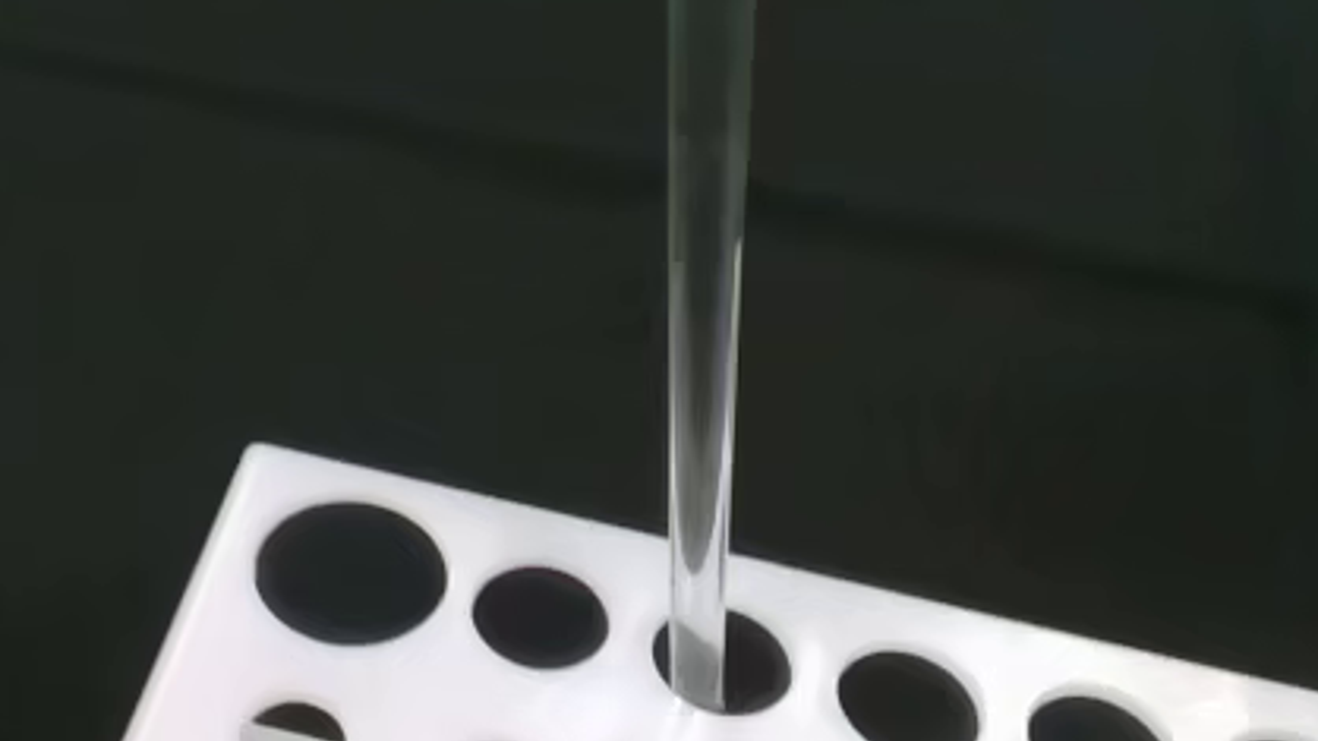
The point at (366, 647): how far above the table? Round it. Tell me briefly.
Its height is 9 cm.
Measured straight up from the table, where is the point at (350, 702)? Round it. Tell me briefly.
It's 9 cm up.
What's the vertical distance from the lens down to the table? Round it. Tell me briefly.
The camera is at 33 cm.
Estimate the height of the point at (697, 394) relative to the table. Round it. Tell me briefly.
It's 15 cm up.
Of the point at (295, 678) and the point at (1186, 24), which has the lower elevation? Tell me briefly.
It's the point at (1186, 24).
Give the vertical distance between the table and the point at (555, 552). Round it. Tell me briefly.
It's 9 cm up.
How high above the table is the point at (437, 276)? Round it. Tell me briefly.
Its height is 0 cm.
